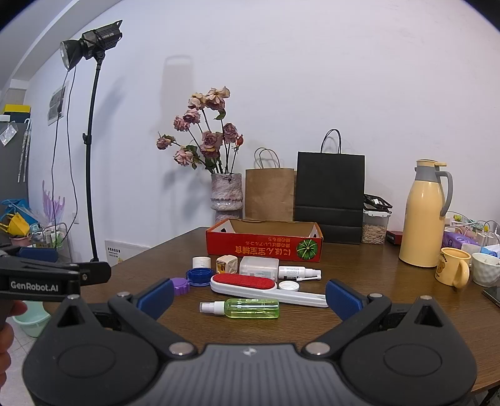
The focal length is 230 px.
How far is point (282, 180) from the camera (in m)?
0.881
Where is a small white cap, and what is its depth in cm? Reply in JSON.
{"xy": [216, 308], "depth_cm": 35.5}
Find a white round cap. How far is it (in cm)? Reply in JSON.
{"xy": [287, 285], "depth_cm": 44.5}
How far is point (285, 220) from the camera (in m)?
0.885
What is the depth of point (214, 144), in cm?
78.4
